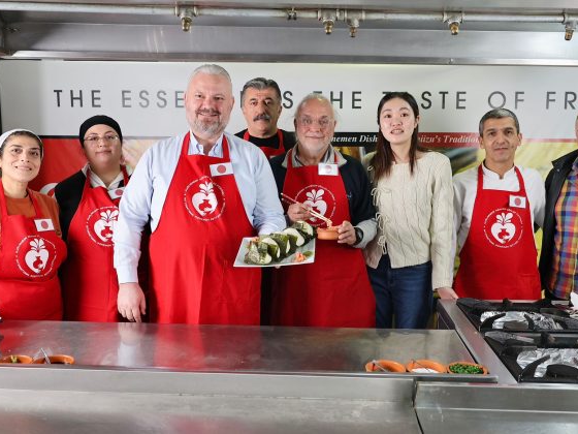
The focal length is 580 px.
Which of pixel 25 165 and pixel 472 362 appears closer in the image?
pixel 472 362

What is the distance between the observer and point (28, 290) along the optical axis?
8.44 feet

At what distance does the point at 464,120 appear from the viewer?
128 inches

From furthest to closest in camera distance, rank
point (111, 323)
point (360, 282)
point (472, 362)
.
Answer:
point (360, 282) > point (111, 323) > point (472, 362)

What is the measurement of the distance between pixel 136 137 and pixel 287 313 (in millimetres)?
1310

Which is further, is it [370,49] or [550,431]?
[370,49]

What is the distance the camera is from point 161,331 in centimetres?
188

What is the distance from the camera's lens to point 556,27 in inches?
111

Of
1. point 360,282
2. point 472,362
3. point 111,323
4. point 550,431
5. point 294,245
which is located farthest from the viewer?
point 360,282

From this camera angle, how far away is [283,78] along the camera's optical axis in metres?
3.22

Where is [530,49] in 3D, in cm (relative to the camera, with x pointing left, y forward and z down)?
(-123, 292, -86)

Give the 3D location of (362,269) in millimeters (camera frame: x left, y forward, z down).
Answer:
(-367, 2875, 259)

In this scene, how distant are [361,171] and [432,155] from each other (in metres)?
0.37

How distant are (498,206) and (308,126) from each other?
1088mm

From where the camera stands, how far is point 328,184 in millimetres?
2898

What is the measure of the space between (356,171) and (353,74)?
2.03ft

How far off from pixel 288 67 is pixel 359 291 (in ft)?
4.23

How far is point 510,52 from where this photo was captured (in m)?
2.92

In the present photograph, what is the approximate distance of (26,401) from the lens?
143cm

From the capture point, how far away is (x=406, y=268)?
9.57 feet

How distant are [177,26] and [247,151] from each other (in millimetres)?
803

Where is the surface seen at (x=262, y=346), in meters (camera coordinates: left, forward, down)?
(0.08, 1.70, 0.38)

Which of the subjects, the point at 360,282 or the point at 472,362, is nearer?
the point at 472,362
